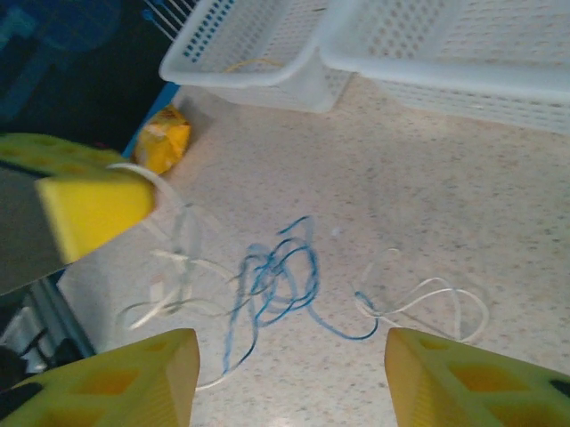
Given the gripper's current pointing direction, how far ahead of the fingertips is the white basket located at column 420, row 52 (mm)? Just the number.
316

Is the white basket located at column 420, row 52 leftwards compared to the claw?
No.

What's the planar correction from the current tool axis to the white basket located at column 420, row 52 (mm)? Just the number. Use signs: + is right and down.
132, -67

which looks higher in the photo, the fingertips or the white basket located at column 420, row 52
The white basket located at column 420, row 52.

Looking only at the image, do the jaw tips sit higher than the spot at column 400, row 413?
Yes.

